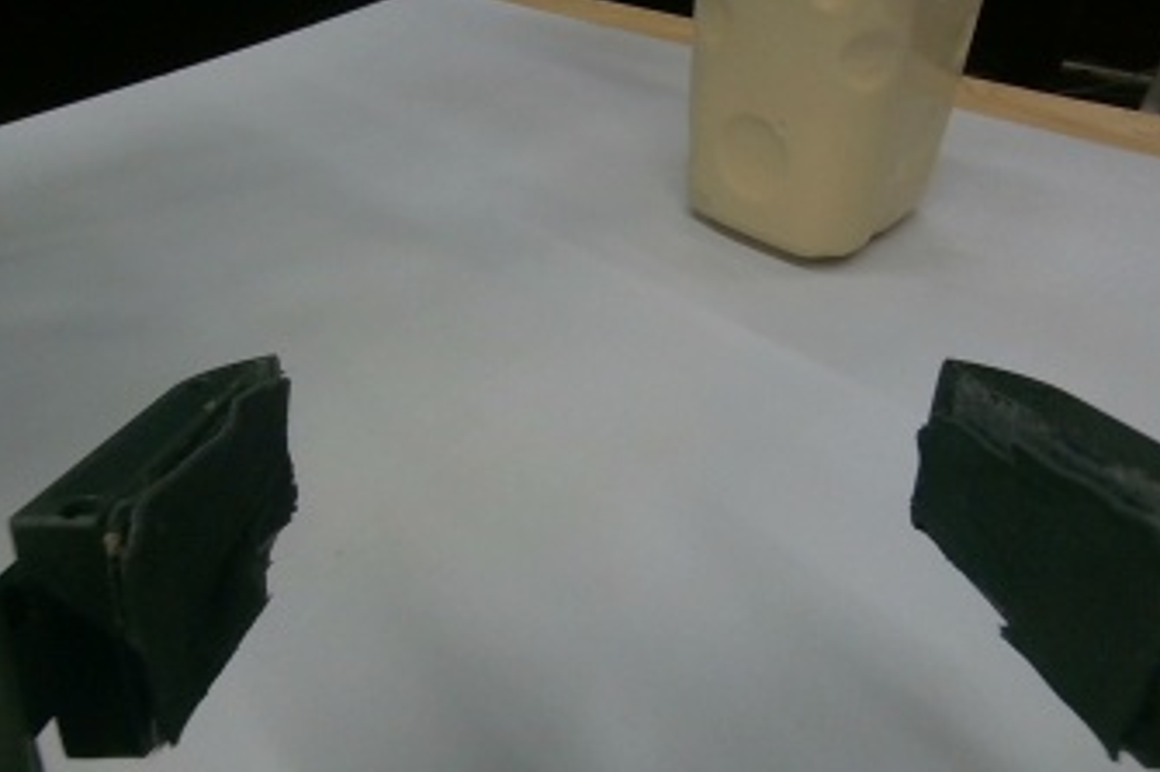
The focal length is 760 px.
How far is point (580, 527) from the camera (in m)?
0.216
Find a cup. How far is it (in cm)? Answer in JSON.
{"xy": [836, 19], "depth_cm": 23.8}
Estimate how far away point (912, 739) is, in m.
0.166
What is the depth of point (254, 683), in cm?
18.9
